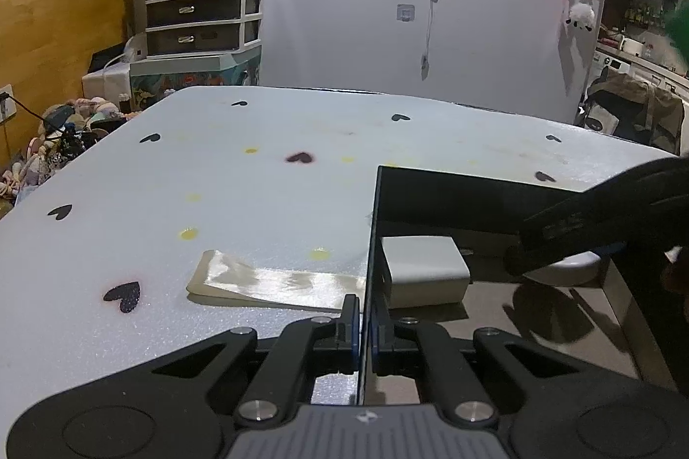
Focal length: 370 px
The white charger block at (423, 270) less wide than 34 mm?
no
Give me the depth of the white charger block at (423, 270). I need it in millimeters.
~212 mm
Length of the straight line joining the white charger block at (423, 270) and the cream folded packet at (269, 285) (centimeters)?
~9.8 cm
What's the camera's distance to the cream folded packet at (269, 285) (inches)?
~8.9 in
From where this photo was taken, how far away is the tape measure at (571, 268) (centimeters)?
~19.5 cm
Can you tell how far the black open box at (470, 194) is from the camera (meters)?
~0.240 m
